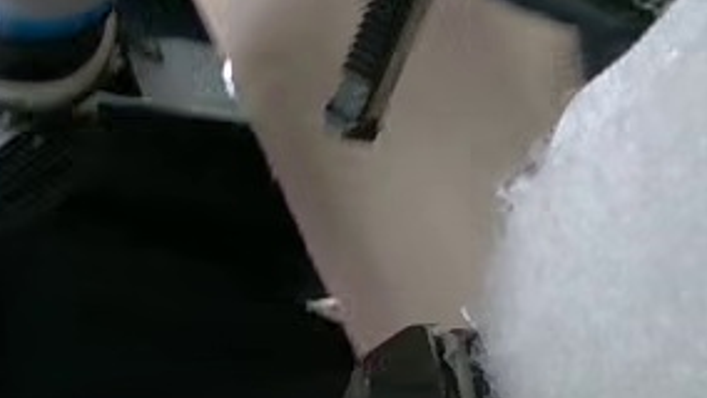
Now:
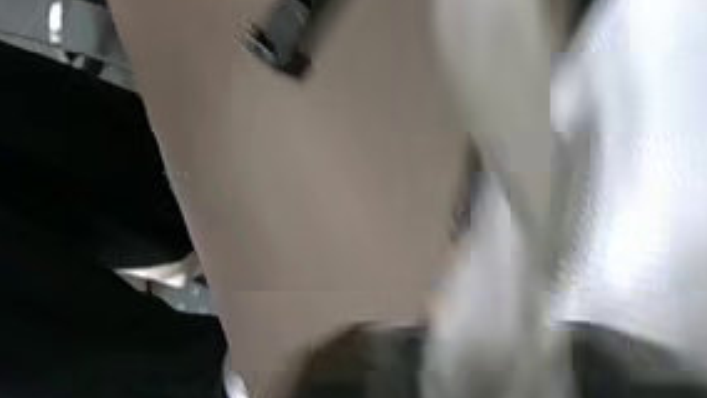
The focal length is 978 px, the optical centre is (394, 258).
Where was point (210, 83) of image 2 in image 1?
[322, 144]
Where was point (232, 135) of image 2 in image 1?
[346, 188]
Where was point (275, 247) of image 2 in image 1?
[393, 283]
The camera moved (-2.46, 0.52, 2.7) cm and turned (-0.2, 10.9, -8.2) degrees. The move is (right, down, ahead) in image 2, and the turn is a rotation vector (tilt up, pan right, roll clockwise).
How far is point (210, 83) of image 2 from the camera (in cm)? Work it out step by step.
In image 1: (322, 144)
Lens distortion: small
Without the rotation = (322, 144) rotated by (0.2, -10.9, 8.2) degrees = (149, 114)
Parallax in x = 149 − 210 = -61 px
Pixels from centre = 149 − 394 = -245 px
Depth = (focal length × move right − pixels from centre × move ahead) ÷ parallax = (978 × (-2.46) − (-245) × 2.7) ÷ (-61) = (-2405.88 − (-661.5)) ÷ (-61) = -1744.38 ÷ (-61) = 28.6 cm
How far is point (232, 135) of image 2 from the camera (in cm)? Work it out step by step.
In image 1: (346, 188)
Lens distortion: small
Without the rotation = (346, 188) rotated by (0.2, -10.9, 8.2) degrees = (167, 163)
Parallax in x = 167 − 232 = -65 px
Pixels from centre = 167 − 394 = -227 px
Depth = (focal length × move right − pixels from centre × move ahead) ÷ parallax = (978 × (-2.46) − (-227) × 2.7) ÷ (-65) = (-2405.88 − (-612.9)) ÷ (-65) = -1792.98 ÷ (-65) = 27.6 cm
